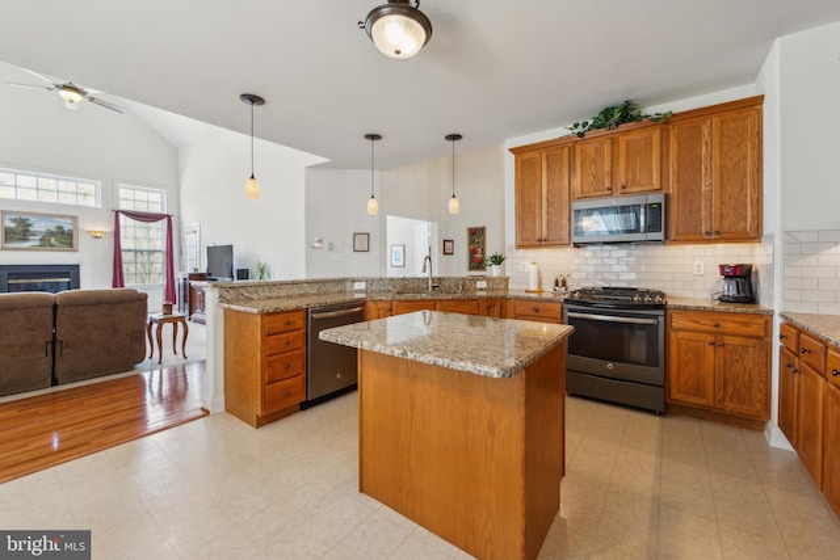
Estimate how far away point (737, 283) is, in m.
2.754
